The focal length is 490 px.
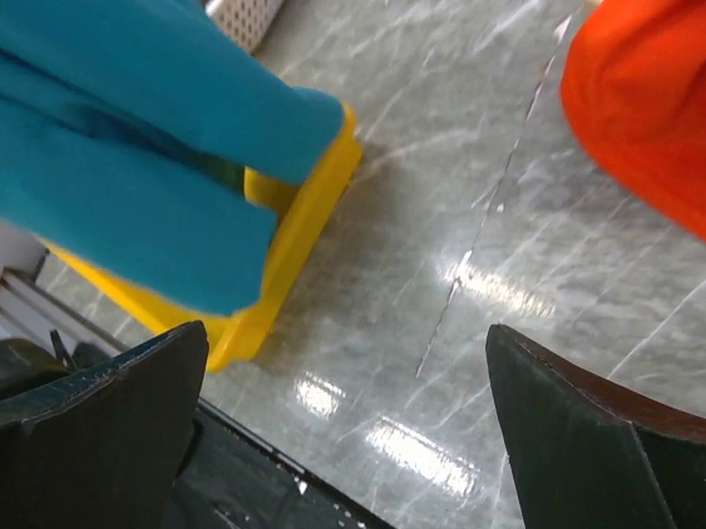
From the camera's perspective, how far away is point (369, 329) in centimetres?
40.8

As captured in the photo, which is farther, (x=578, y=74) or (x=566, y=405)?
(x=578, y=74)

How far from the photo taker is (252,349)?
43.5 centimetres

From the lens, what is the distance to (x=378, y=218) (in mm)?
432

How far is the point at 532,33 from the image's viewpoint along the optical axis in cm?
41.6

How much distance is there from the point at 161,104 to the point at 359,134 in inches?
9.42

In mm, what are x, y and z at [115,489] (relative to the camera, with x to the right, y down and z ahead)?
(-47, 45, 97)

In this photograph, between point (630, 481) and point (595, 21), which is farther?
point (595, 21)

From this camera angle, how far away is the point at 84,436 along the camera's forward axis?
0.09m

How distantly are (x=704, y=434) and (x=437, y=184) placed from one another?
361 mm

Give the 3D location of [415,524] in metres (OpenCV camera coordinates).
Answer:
(0.046, 0.190, 0.352)

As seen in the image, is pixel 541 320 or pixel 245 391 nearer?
pixel 541 320

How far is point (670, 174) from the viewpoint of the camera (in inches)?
13.21

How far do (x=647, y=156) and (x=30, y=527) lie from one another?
389 mm

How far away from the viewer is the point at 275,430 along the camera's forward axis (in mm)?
421

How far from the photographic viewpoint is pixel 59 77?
0.764ft
